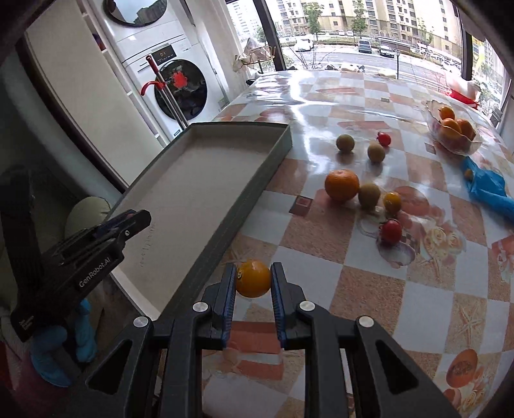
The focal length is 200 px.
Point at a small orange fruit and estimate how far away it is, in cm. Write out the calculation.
Pixel: (253, 278)
Edges: (253, 259), (253, 298)
Size in the image = 298 − 259 = 39 px
True size ≈ 2.3 cm
Distance from the camera = focal length × true size ÷ size in the image = 200 × 2.3 ÷ 39 = 11.8 cm
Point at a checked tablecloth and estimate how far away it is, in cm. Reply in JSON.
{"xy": [369, 289], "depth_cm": 14.5}
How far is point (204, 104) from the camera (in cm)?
135.2
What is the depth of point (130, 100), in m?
0.619
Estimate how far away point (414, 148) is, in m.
0.210
